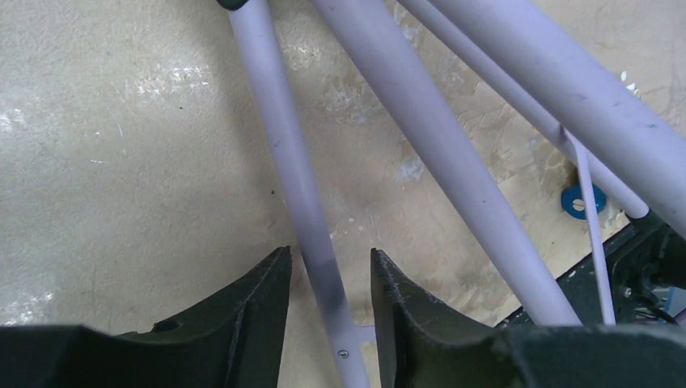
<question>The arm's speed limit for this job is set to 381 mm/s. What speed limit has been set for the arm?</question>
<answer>381 mm/s.</answer>
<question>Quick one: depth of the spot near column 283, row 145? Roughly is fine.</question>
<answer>From the lens, the spot near column 283, row 145 is about 5 in away.</answer>
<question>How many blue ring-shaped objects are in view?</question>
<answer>There is one blue ring-shaped object.</answer>
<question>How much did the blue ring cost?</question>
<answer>Can't tell from the photo.</answer>
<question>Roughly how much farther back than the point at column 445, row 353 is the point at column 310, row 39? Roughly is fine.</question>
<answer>Compared with the point at column 445, row 353, the point at column 310, row 39 is farther from the lens by 4 in.</answer>
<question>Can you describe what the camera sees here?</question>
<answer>Several pale purple tubes lie at an angle over a worn, beige surface with scuffs and pale spots. Two black gripper fingers reach in from the bottom edge, and a small blue ring sits on the right near some dark items.</answer>
